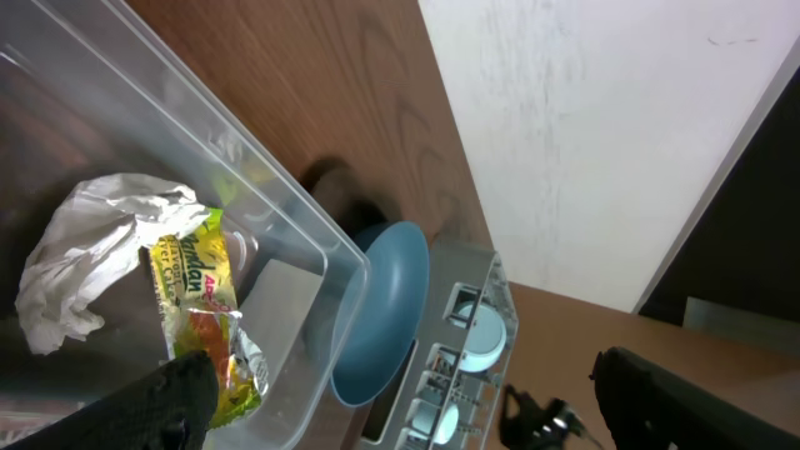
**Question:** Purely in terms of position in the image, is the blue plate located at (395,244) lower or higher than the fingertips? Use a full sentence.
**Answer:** The blue plate located at (395,244) is higher in the image.

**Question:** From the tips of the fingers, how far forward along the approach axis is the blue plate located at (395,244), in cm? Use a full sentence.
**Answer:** The approach-axis offset between the TCP and the blue plate located at (395,244) is 34.8 cm.

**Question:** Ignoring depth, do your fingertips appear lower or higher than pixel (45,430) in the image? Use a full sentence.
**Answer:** The fingertips are higher in the image.

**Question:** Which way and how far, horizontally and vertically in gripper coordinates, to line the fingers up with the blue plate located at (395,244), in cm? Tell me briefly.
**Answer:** It's 0.9 cm to the left and 15.7 cm down.

